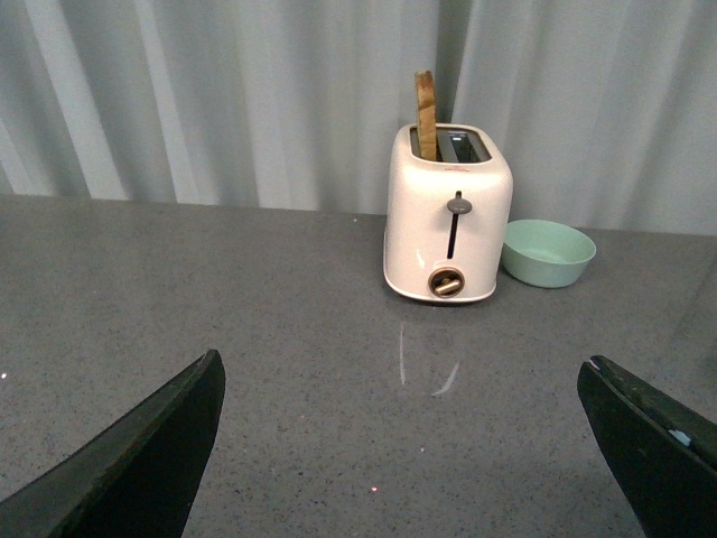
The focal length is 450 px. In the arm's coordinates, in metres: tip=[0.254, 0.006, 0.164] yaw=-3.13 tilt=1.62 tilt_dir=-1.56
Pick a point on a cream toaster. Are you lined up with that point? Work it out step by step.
Cream toaster: at (447, 214)
Where the gripper would land, going straight down: below the image
Offset right in the image: about 0.086 m
Offset up in the image: about 0.352 m
Image right, in the arm's axes = (cos(yaw), sin(yaw)) = (cos(-3.13), sin(-3.13)) = (-1.000, -0.012)
Image up, in the arm's axes = (-sin(yaw), cos(yaw)) = (0.012, -1.000)
Move = offset right * image right + offset up * image up = 0.086 * (-1.000, -0.012) + 0.352 * (0.012, -1.000) = (-0.082, -0.353) m
New position = tip + move = (0.254, 0.006) + (-0.082, -0.353) = (0.172, -0.347) m
Length of the move = sqrt((-0.082)^2 + (-0.353)^2) = 0.362 m
Lined up (within 0.02 m)? 0.362 >= 0.02, so no
